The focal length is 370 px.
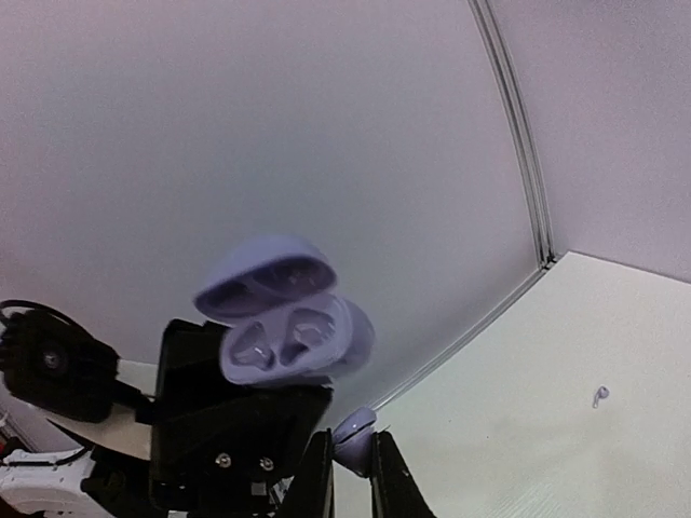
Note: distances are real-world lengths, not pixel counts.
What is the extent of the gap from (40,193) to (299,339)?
0.444 m

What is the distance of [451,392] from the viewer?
52.6 centimetres

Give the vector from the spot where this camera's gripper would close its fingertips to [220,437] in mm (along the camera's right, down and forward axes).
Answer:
(-48, 13, 26)

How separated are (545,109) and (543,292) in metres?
0.345

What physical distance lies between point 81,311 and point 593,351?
2.373 feet

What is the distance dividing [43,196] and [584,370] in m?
0.759

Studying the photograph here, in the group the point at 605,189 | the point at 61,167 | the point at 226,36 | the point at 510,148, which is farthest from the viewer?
the point at 510,148

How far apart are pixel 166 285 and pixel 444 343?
49.6 cm

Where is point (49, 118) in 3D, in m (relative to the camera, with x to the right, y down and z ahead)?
(-0.359, -0.169, 0.320)

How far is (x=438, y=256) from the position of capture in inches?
24.39

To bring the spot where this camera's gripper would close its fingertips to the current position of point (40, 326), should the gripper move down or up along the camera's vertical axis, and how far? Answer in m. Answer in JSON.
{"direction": "up", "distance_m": 0.025}

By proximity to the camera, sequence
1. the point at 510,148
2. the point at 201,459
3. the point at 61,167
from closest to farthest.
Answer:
the point at 201,459, the point at 61,167, the point at 510,148

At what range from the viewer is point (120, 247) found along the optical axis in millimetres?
399

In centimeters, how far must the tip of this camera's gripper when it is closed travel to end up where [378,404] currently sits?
53.3

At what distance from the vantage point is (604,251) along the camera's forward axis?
0.613 metres

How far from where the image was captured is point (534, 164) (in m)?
0.660

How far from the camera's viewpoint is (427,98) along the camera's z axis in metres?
0.545

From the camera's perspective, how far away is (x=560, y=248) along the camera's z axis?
2.353 feet

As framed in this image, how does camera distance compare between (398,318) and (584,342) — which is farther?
(398,318)

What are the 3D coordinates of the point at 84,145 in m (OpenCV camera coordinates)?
(-0.315, -0.136, 0.351)

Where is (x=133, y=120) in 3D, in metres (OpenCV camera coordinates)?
(-0.258, -0.166, 0.372)

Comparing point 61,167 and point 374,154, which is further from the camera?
point 374,154

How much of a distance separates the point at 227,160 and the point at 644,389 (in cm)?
63.0

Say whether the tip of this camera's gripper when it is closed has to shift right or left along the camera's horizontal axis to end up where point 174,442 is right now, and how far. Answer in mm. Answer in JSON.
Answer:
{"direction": "left", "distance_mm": 72}

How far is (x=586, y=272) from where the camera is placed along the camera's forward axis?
0.616 meters

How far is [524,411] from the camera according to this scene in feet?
1.431

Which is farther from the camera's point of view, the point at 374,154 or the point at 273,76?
the point at 374,154
